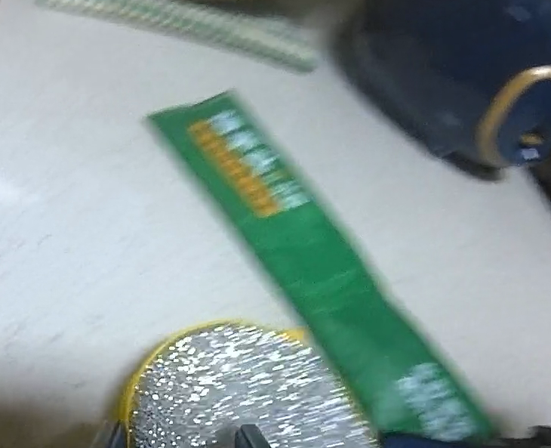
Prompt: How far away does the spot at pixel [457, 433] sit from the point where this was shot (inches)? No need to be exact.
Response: 9 inches

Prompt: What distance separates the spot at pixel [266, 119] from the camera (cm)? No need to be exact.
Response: 39 centimeters

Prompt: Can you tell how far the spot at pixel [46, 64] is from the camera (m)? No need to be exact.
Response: 0.32 meters

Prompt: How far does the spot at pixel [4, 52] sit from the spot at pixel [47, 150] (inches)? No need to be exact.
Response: 4 inches

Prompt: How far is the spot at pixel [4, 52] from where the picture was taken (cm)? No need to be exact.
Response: 32 centimeters

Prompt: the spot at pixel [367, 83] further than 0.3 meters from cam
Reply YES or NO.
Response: YES

